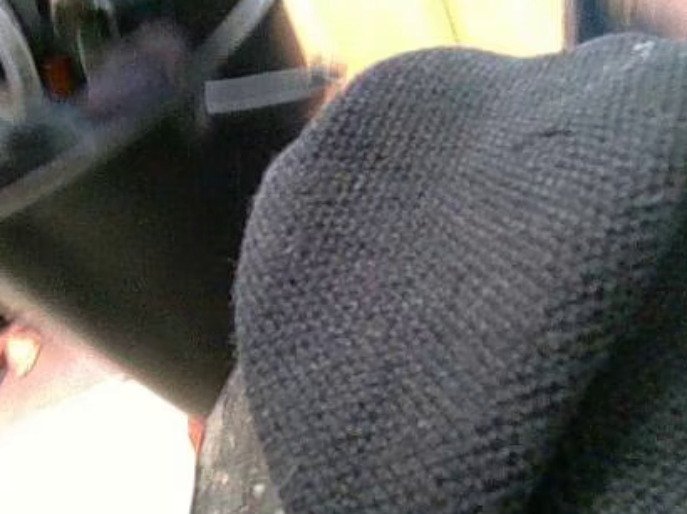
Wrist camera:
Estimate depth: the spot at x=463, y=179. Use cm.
Maybe 6.4 cm.
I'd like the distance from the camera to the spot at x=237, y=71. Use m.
Approximately 0.316 m.
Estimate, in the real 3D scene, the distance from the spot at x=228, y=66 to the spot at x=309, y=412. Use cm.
That's roughly 27.4 cm.
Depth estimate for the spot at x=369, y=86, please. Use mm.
Estimated at 69 mm.
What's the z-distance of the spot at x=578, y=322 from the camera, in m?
Around 0.055 m.
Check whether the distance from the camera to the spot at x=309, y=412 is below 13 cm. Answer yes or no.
yes
